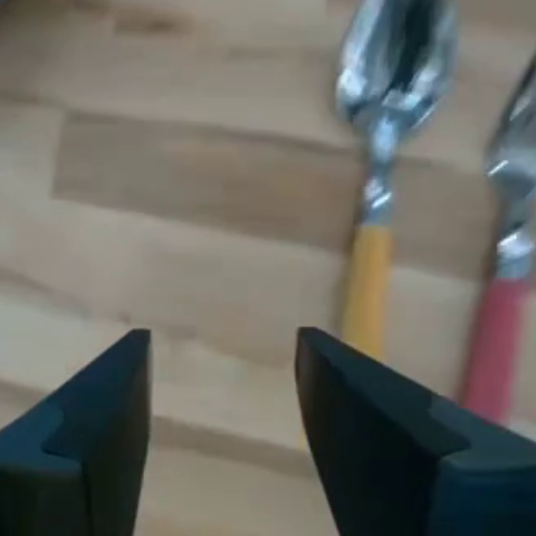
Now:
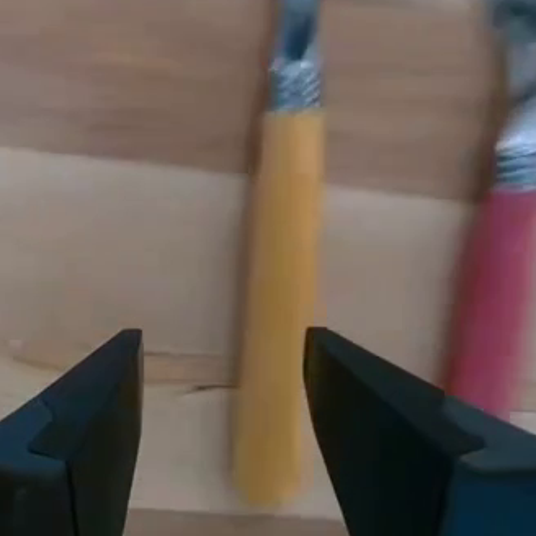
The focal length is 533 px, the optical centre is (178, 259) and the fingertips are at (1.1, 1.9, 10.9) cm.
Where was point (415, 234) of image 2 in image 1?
[447, 300]
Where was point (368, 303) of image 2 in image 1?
[415, 340]
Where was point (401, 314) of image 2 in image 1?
[435, 349]
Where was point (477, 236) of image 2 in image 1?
[484, 304]
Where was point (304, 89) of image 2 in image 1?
[381, 213]
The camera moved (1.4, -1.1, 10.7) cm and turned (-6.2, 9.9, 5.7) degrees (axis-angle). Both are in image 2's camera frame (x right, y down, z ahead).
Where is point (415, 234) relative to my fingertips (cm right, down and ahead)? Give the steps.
Match in image 1: (447, 300)
Lens distortion: small
With the camera's turn undone = (447, 300) rotated by (6.2, -9.9, -5.7) degrees = (340, 221)
Disparity in x = 340 − 415 = -75 px
Pixels from centre = 340 − 178 = 162 px
Depth = (focal length × move right − pixels from centre × move ahead) ÷ disparity = (533 × 1.4 − 162 × 10.7) ÷ (-75) = (746.2 − 1733.4) ÷ (-75) = -987.2 ÷ (-75) = 13.2 cm
Right of the camera = (x − centre x) × depth ÷ focal length = (415 − 178) × 13.2 ÷ 533 = 5.9 cm
Down from the camera = (y − centre y) × depth ÷ focal length = (234 − 259) × 13.2 ÷ 533 = -0.6 cm
From the fingertips = (right, down, depth) − fingertips = (5.9, -0.6, 13.2) − (1.1, 1.9, 10.9) = (4.8, -2.5, 2.3) cm
Would closing now pinch that exact spot? no
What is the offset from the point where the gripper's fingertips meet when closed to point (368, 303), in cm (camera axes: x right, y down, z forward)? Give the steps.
Match in image 1: (415, 340)
Lens distortion: small
With the camera's turn undone = (415, 340) rotated by (6.2, -9.9, -5.7) degrees = (314, 261)
Disparity in x = 314 − 368 = -54 px
Pixels from centre = 314 − 178 = 136 px
Depth = (focal length × move right − pixels from centre × move ahead) ÷ disparity = (533 × 1.4 − 136 × 10.7) ÷ (-54) = (746.2 − 1455.2) ÷ (-54) = -709 ÷ (-54) = 13.1 cm
Right of the camera = (x − centre x) × depth ÷ focal length = (368 − 178) × 13.1 ÷ 533 = 4.7 cm
Down from the camera = (y − centre y) × depth ÷ focal length = (303 − 259) × 13.1 ÷ 533 = 1.1 cm
From the fingertips = (right, down, depth) − fingertips = (4.7, 1.1, 13.1) − (1.1, 1.9, 10.9) = (3.6, -0.8, 2.2) cm
Would closing now pinch that exact spot? no
